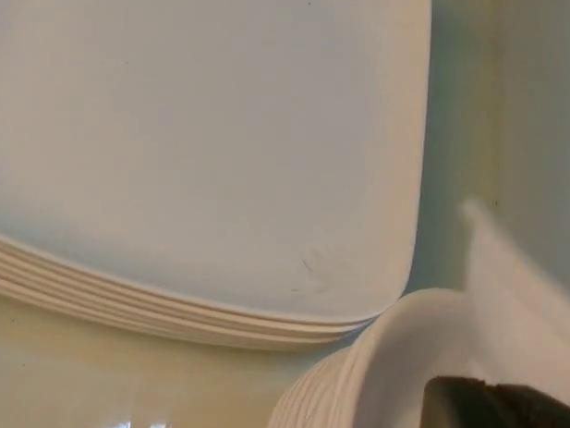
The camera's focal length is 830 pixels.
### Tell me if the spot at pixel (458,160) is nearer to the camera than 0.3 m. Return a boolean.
false

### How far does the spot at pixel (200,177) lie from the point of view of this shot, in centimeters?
35.4 cm

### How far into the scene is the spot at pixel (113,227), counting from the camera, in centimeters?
32.7 cm

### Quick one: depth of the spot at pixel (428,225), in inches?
18.3 in

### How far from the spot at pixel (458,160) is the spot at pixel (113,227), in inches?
9.3 in

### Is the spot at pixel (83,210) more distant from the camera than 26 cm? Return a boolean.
true

